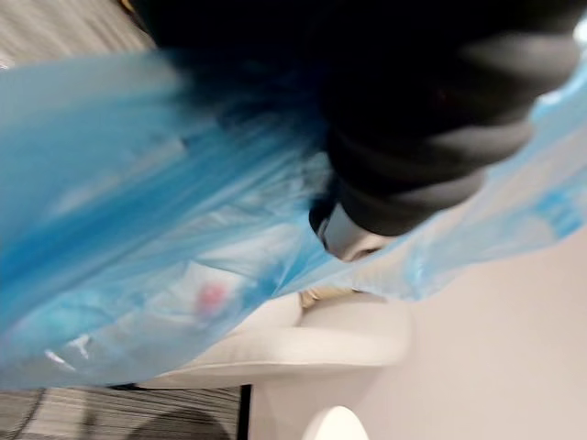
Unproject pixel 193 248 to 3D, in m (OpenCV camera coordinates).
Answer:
(-0.047, 0.010, 0.122)

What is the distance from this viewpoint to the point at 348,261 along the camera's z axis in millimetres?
111

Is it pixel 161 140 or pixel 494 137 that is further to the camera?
pixel 161 140

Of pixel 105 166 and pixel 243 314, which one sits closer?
pixel 105 166

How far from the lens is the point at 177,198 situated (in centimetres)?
9.4

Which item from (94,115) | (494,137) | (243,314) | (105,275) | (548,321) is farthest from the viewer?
(548,321)

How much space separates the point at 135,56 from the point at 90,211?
1.98 inches

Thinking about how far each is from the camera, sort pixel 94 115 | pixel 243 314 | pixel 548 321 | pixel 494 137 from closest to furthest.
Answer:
pixel 494 137, pixel 94 115, pixel 243 314, pixel 548 321

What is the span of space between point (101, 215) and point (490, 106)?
110 millimetres

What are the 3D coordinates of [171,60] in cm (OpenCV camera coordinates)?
(-3.2, -4.0, 6.8)

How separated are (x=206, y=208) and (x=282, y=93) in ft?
0.15

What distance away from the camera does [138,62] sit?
6.9 centimetres

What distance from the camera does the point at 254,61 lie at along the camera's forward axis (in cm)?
6.8

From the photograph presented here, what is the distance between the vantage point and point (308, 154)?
3.56 inches

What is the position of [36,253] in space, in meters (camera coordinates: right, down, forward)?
(-0.087, 0.009, 0.091)

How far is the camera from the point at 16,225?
0.275 feet

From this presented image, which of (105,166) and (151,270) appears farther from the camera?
(151,270)

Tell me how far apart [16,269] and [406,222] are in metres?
0.12

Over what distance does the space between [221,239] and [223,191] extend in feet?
0.11

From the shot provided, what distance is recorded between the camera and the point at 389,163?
0.06 m

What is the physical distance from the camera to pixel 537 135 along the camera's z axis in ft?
0.53

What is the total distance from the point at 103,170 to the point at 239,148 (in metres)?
0.04

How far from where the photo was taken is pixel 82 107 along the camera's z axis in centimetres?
6.6
